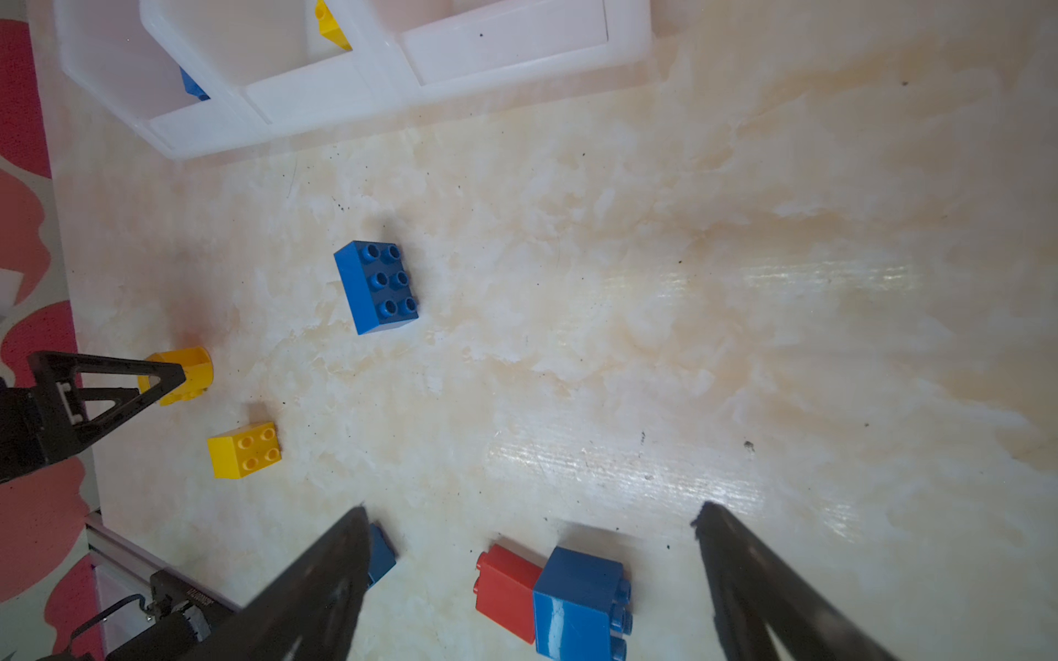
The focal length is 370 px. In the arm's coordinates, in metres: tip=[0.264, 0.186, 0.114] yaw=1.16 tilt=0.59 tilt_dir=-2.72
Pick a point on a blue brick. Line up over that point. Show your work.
Blue brick: pixel (582, 606)
Where the gripper would land: (619, 406)
Error right in the image ≈ -0.010 m
Error up in the image ≈ -0.083 m
Image right, in the arm's axes = (cos(yaw), sin(yaw)) = (cos(1.16), sin(1.16)) = (0.399, 0.917)
Image up, in the arm's axes = (-sin(yaw), cos(yaw)) = (-0.917, 0.399)
Move = error right × image right + error up × image up = -0.010 × (0.399, 0.917) + (-0.083) × (-0.917, 0.399) = (0.072, -0.042) m
Goal = tip + move = (0.264, 0.186) + (0.072, -0.042) = (0.336, 0.144) m
Length of the move = √(0.072² + (-0.042)²) = 0.083 m
Lined up already (within 0.02 m)? 0.083 ≥ 0.02, so no
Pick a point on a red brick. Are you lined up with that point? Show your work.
Red brick: pixel (507, 590)
Where the gripper would land: (619, 406)
Error right in the image ≈ -0.057 m
Error up in the image ≈ -0.104 m
Image right, in the arm's axes = (cos(yaw), sin(yaw)) = (cos(1.16), sin(1.16)) = (0.399, 0.917)
Image up, in the arm's axes = (-sin(yaw), cos(yaw)) = (-0.917, 0.399)
Move = error right × image right + error up × image up = -0.057 × (0.399, 0.917) + (-0.104) × (-0.917, 0.399) = (0.073, -0.094) m
Goal = tip + move = (0.264, 0.186) + (0.073, -0.094) = (0.337, 0.092) m
Length of the move = √(0.073² + (-0.094)²) = 0.119 m
Lined up (within 0.02 m)? 0.119 ≥ 0.02, so no
